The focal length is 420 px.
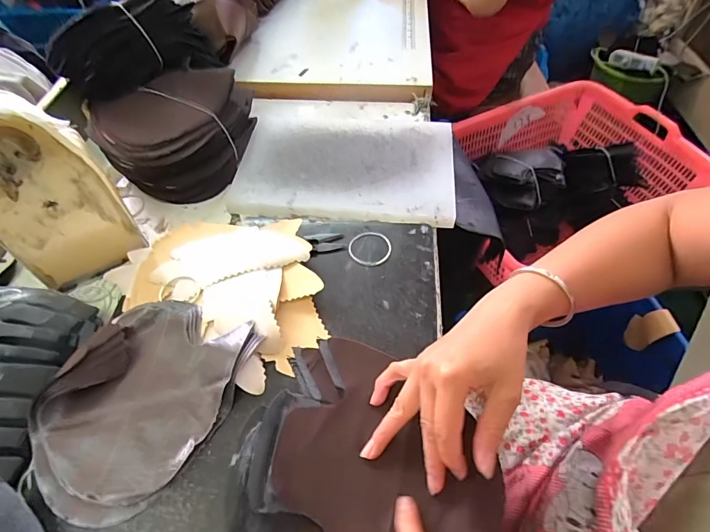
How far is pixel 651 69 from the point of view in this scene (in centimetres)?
138.7

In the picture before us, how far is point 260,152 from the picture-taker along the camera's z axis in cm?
58.6

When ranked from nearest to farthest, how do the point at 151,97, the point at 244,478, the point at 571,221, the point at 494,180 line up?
the point at 244,478
the point at 151,97
the point at 494,180
the point at 571,221

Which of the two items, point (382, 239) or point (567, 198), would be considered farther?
point (567, 198)

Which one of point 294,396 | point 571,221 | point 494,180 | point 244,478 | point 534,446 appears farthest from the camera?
point 571,221

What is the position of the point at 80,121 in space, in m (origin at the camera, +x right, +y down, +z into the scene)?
(-0.411, -0.217, 0.630)

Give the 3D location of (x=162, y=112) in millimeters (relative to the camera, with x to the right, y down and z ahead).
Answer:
(-249, -199, 545)

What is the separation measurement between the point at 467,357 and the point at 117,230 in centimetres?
40.5

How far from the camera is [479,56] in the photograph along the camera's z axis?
37.75 inches

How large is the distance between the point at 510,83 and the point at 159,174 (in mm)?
875

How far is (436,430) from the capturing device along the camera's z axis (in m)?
0.30

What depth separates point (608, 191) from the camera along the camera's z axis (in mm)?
814

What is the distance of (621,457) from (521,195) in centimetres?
54.8

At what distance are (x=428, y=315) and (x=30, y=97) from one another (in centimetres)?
75.3

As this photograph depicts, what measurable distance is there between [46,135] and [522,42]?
37.57 inches

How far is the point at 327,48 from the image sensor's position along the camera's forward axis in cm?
74.3

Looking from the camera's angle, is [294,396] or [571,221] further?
[571,221]

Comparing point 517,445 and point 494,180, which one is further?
point 494,180

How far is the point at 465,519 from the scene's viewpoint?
0.30 metres

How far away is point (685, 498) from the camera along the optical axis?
23.5 cm

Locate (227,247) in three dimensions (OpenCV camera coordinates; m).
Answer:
(-0.146, -0.021, 0.481)

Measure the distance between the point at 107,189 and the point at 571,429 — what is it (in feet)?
1.73

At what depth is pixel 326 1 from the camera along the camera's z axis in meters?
0.85
